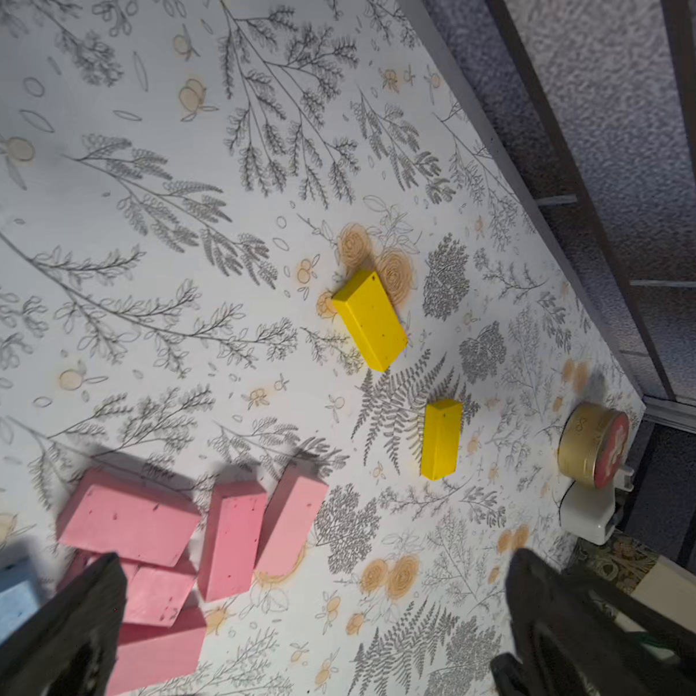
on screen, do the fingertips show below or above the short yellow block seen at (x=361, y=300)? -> below
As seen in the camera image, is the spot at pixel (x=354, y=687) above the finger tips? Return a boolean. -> false
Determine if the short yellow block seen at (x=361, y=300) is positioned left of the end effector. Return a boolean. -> false
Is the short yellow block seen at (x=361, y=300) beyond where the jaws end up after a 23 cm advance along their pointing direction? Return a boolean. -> false
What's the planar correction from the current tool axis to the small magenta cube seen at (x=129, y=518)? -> left: 9 cm, then down: 7 cm
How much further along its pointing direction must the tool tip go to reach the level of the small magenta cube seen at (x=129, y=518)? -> 7 cm
